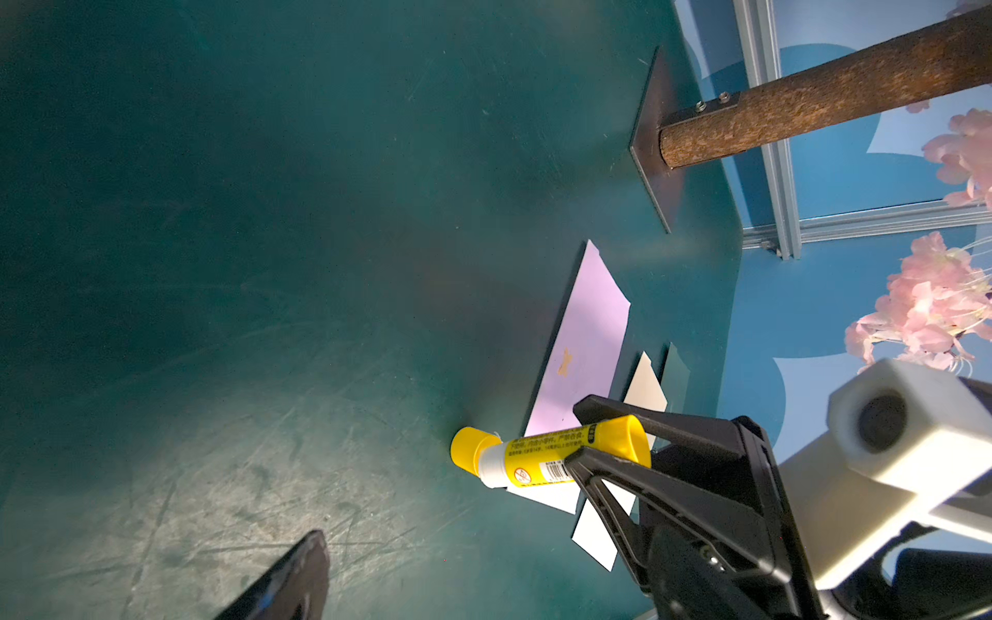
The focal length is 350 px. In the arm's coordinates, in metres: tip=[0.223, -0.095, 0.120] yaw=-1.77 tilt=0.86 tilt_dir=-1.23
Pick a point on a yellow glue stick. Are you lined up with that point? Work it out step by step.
Yellow glue stick: at (525, 461)
Going straight down, the gripper lands at: (335, 427)
Error right in the picture ≈ 0.072 m
Error up in the picture ≈ -0.019 m
Picture right, in the arm's axes = (cos(yaw), sin(yaw)) = (cos(-1.77), sin(-1.77)) = (-0.198, -0.980)
Picture up, in the arm's axes = (-sin(yaw), cos(yaw)) = (0.980, -0.198)
Move = error right × picture right + error up × picture up = 0.072 × (-0.198, -0.980) + (-0.019) × (0.980, -0.198) = (-0.033, -0.067) m
New position = tip + move = (0.223, -0.095) + (-0.033, -0.067) = (0.190, -0.162) m
Distance to move = √((-0.033)² + (-0.067)²) = 0.075 m
Lined up (within 0.02 m)? 0.075 ≥ 0.02, so no
